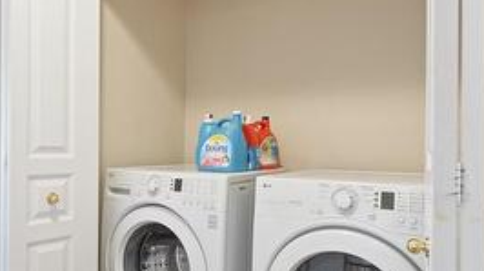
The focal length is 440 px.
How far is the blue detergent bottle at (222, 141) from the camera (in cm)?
187.0
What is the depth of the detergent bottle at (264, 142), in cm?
203.5
